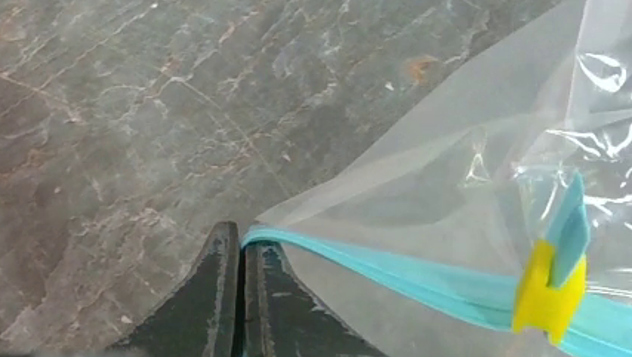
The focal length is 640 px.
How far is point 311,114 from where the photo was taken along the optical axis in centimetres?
35.6

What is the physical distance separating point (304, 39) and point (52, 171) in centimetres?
15.6

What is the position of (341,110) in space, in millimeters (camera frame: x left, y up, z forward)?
(-13, 38, 360)

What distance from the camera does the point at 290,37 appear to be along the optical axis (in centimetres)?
36.2

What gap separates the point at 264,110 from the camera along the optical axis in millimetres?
351

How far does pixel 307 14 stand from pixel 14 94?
0.17 metres

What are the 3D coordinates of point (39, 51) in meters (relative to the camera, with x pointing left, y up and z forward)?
(0.150, 0.069, 0.331)

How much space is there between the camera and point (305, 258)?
1.122 ft

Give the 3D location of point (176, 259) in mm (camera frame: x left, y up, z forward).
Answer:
(72, -42, 326)

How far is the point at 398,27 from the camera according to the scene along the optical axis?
377 millimetres

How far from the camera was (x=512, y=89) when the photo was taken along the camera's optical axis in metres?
0.38

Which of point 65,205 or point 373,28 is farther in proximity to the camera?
point 373,28

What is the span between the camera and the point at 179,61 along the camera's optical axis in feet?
1.14

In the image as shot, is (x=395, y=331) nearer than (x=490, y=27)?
Yes

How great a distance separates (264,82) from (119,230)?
0.369 feet

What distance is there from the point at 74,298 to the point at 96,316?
0.01 meters

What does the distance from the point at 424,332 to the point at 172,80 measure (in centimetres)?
19.1

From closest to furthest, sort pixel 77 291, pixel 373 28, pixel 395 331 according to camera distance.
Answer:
pixel 77 291 → pixel 395 331 → pixel 373 28

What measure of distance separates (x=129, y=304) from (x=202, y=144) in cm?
9.1

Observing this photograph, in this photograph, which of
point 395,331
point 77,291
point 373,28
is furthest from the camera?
point 373,28

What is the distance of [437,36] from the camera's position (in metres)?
0.38

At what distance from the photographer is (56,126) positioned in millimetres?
326

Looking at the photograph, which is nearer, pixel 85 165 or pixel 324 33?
pixel 85 165
